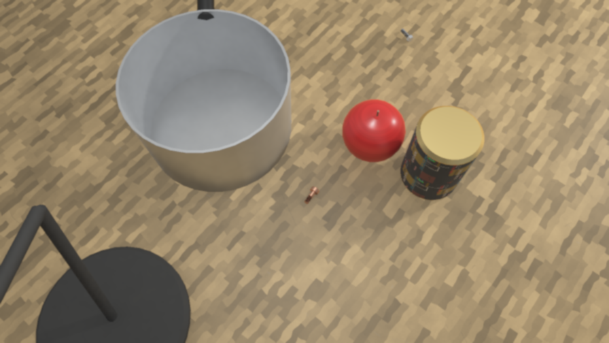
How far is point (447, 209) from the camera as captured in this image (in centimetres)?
59.5

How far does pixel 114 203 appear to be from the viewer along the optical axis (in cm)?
60.4

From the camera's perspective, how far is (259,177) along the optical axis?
61.2cm

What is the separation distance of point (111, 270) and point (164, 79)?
0.853 feet

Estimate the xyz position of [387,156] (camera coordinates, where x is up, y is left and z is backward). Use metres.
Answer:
(0.018, -0.102, -0.585)

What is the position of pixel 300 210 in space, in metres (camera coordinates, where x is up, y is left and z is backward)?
(-0.049, 0.006, -0.597)

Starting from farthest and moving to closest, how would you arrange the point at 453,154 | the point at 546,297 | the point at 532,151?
the point at 532,151
the point at 546,297
the point at 453,154

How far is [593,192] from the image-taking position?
602 mm

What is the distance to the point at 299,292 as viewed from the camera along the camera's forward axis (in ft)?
1.817

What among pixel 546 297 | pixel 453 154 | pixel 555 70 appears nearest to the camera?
pixel 453 154

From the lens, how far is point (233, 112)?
654mm

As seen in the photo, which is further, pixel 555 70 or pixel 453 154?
pixel 555 70

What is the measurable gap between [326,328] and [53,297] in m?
0.311

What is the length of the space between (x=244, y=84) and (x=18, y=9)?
39.2cm

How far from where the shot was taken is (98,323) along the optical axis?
52.4cm

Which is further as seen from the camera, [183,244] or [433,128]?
[183,244]

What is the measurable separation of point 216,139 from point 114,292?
0.227 meters

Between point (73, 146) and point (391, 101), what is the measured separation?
43.7 centimetres

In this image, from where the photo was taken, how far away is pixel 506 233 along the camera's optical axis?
58.1 centimetres

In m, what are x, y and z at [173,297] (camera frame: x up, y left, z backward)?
(-0.141, 0.148, -0.535)

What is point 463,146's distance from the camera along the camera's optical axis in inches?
20.01

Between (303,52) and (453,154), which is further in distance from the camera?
(303,52)

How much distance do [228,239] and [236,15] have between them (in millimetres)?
276
